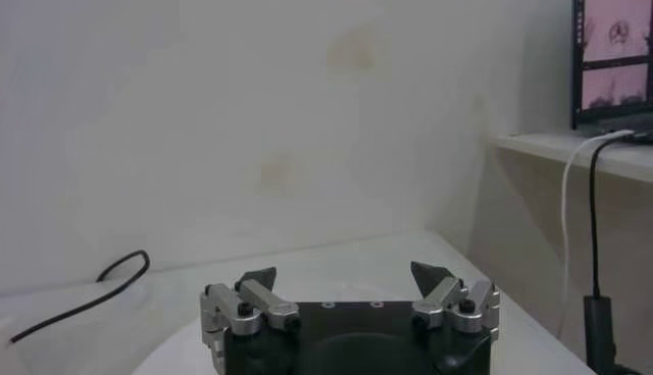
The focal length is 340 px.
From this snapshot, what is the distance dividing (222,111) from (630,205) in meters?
0.728

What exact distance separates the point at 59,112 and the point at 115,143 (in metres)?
0.085

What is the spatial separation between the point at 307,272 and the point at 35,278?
0.452m

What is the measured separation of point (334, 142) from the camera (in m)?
0.558

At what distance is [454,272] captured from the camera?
0.474m

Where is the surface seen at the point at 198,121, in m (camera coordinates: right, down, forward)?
(-0.203, -0.112, 0.520)

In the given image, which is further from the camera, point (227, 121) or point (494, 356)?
point (227, 121)

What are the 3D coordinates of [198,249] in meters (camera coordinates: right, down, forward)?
(-0.222, 0.094, 0.571)

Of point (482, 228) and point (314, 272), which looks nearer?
point (314, 272)

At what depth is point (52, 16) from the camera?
1.507ft

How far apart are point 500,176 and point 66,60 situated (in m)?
0.723

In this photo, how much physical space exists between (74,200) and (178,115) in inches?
8.40

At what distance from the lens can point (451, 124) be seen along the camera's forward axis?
0.580 meters

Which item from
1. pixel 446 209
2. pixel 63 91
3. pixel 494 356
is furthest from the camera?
pixel 446 209

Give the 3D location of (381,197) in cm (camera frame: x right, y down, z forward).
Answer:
(9.1, 0.6, 59.5)

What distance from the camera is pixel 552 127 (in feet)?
1.996

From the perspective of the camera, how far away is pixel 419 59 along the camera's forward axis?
54.5 cm

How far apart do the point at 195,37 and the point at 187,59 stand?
34 millimetres

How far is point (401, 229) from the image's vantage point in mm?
617

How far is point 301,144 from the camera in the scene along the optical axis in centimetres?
55.1

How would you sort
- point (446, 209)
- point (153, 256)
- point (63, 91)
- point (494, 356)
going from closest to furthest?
point (494, 356) < point (63, 91) < point (153, 256) < point (446, 209)

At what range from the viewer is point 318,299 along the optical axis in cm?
42.0

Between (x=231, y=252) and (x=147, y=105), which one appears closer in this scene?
(x=147, y=105)
